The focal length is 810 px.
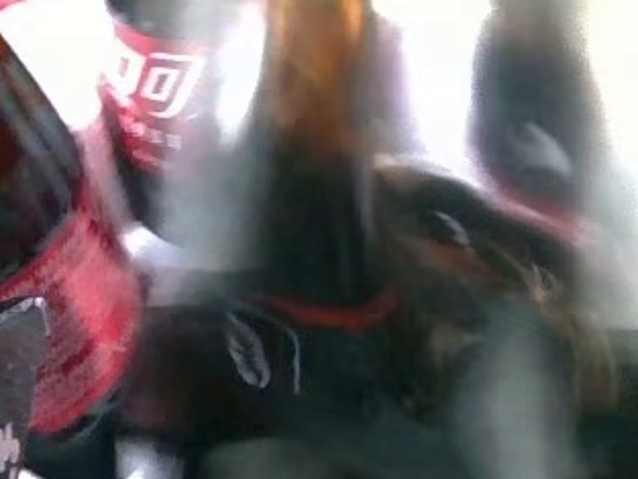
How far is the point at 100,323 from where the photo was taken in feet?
0.457

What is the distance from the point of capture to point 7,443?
80 mm

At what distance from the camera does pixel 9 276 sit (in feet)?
0.397

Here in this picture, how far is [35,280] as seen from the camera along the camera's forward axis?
0.409 feet

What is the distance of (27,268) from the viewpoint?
12.3 centimetres
